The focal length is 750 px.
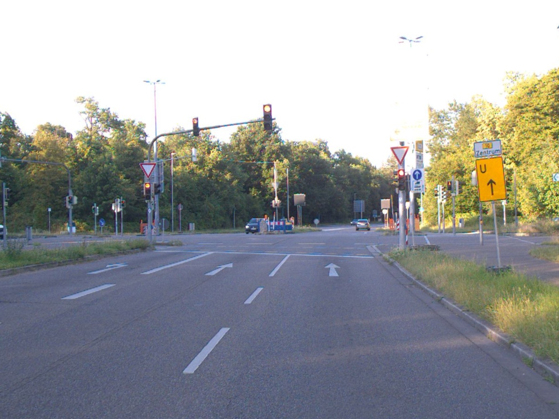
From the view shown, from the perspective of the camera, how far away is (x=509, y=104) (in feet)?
246

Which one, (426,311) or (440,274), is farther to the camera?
(440,274)

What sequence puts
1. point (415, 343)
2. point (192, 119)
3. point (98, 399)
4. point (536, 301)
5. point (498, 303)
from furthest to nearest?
point (192, 119) > point (536, 301) > point (498, 303) > point (415, 343) > point (98, 399)

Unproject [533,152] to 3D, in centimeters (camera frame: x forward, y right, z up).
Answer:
(7404, 2537, 549)

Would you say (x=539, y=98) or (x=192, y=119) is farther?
(x=539, y=98)

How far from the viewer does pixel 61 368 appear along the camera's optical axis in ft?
25.7

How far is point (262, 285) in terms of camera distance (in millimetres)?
16593

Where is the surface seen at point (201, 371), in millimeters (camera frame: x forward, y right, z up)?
(7538, -766, -1528)

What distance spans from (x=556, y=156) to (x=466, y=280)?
5713 centimetres

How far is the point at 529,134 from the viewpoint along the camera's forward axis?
76.4 m

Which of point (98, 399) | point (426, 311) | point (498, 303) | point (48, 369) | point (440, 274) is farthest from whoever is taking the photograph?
point (440, 274)

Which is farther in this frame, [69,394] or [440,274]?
[440,274]

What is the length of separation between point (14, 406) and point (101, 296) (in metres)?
8.30

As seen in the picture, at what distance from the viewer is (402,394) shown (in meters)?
6.44

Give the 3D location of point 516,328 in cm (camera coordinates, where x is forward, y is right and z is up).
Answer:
(914, 293, -140)

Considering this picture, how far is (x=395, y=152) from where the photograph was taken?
29952 millimetres

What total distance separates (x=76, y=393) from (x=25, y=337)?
11.4 ft

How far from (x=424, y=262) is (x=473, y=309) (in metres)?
8.39

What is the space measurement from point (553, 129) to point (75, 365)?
70029mm

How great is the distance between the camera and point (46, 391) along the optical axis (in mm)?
6703

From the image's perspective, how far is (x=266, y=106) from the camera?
34.5m

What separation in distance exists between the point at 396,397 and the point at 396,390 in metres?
0.19

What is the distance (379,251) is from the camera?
30.6m
